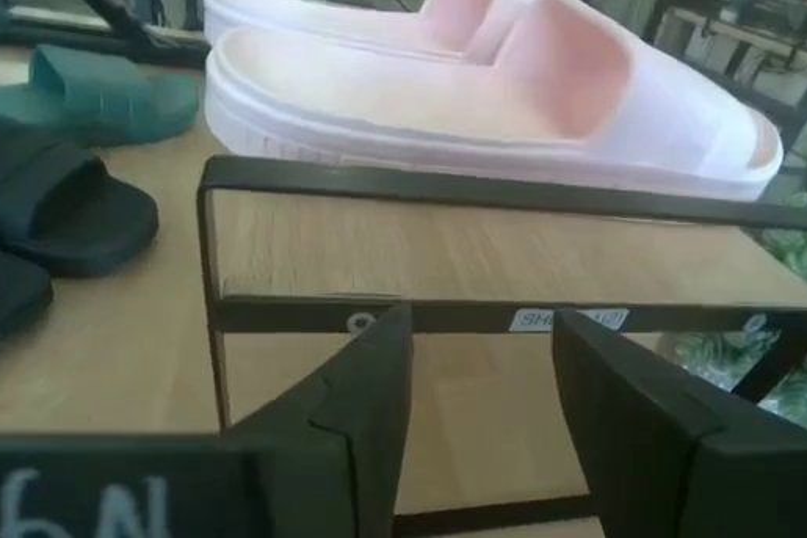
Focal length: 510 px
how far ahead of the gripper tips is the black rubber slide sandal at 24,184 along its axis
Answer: 0.203 m or so.
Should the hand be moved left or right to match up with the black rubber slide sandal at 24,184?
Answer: The black rubber slide sandal at 24,184? left.
